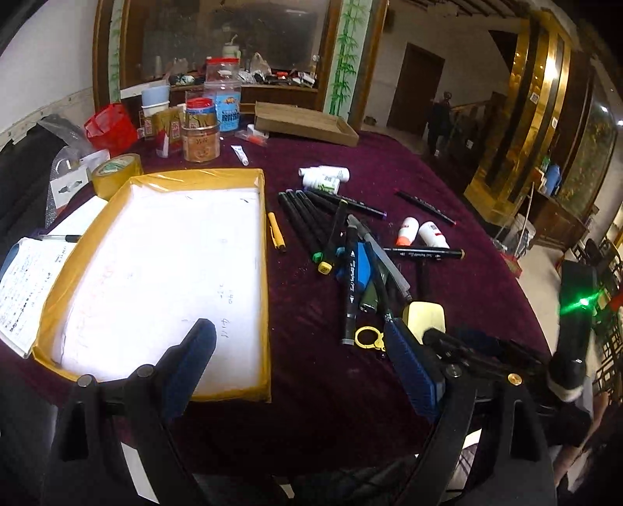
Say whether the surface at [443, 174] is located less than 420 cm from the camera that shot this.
yep
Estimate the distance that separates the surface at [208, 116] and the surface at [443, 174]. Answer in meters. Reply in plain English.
The estimated distance from the surface at [443, 174] to the surface at [208, 116] is 3.023 m.
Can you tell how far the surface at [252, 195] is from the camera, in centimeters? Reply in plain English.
In camera coordinates, the surface at [252, 195] has a depth of 35.9 cm.
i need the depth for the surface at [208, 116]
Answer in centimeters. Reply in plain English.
The range from the camera to the surface at [208, 116] is 38.6 cm.
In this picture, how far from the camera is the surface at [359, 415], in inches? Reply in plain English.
Along the camera's viewing axis, the surface at [359, 415] is 6.6 in out.
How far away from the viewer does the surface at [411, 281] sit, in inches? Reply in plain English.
The surface at [411, 281] lies at roughly 11.5 in from the camera.
